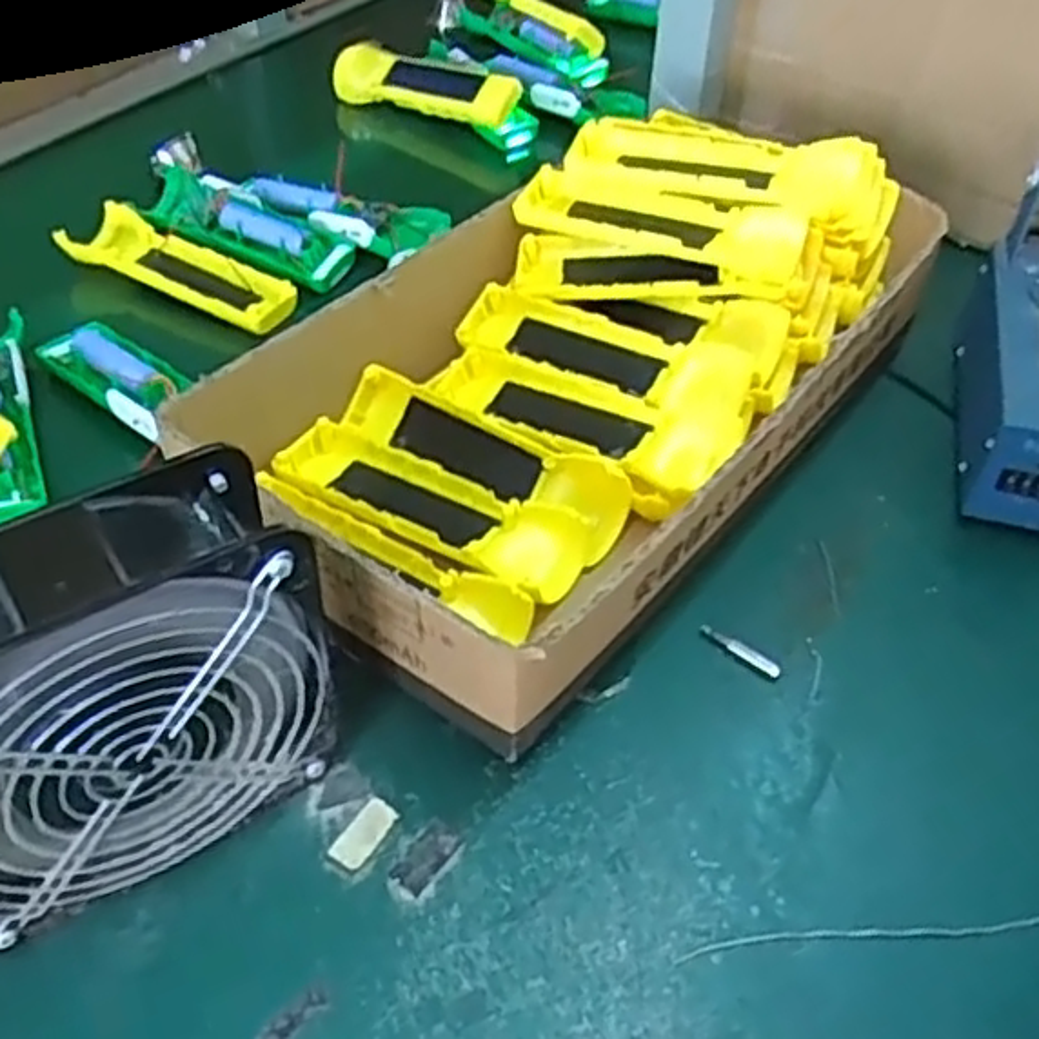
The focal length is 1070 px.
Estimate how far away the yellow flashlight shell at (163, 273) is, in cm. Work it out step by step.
Endpoints: (56, 229), (283, 323)
Real size ~ 16.2 cm
Size in pixels = sqrt((283 - 56)**2 + (323 - 229)**2) = 246 px
Depth = focal length * real size / size in pixels = 1070 * 16.2 / 246 = 70.5 cm
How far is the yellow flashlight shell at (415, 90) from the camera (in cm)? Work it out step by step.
Endpoints: (332, 67), (520, 99)
Real size ~ 16.0 cm
Size in pixels = sqrt((520 - 332)**2 + (99 - 67)**2) = 191 px
Depth = focal length * real size / size in pixels = 1070 * 16.0 / 191 = 89.6 cm
